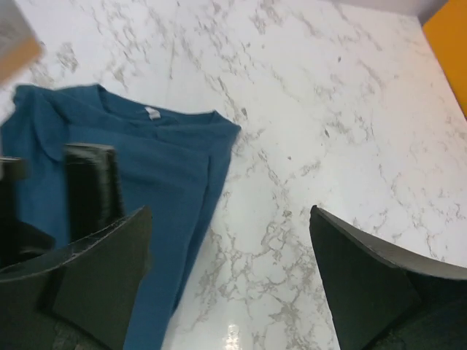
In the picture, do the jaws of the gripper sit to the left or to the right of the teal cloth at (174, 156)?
Right

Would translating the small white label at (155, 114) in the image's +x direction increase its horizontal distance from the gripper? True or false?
False

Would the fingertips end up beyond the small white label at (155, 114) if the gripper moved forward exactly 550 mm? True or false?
True

